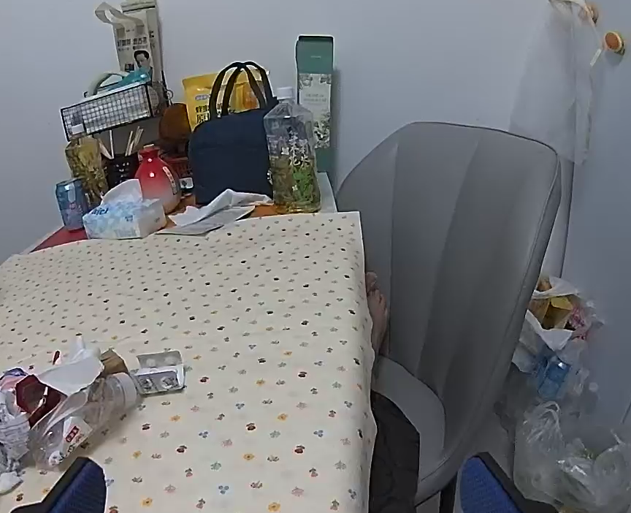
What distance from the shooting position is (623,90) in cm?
85.9

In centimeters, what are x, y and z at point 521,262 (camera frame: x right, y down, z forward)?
(26.8, 0.0, 54.2)

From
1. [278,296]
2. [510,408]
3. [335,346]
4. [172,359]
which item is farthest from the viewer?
[510,408]

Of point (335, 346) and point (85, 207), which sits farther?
point (85, 207)

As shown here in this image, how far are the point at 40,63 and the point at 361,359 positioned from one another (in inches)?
50.73

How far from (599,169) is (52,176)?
5.175 ft

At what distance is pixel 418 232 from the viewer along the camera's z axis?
81.4cm

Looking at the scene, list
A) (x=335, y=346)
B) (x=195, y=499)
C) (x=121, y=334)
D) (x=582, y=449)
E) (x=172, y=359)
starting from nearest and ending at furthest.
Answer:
(x=195, y=499) → (x=172, y=359) → (x=335, y=346) → (x=121, y=334) → (x=582, y=449)

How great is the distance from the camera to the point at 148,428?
0.33 m

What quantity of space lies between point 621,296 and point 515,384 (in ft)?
1.33

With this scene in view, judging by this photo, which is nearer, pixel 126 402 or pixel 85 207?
pixel 126 402

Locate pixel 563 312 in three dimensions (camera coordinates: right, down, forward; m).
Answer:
(0.721, 0.134, 1.154)

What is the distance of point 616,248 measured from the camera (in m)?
0.99

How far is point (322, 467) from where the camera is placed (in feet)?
0.94

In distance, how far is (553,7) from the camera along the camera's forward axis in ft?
3.24

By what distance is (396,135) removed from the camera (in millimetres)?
869

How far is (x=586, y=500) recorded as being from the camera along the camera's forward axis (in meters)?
0.80

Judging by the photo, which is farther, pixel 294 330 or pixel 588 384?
pixel 588 384

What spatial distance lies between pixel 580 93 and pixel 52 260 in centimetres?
131.8

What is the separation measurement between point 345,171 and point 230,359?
88.5cm

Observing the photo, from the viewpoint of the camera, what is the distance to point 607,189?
3.291 ft

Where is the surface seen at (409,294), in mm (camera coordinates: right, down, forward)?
(177, 68, 833)

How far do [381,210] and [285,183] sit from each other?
19.1 cm
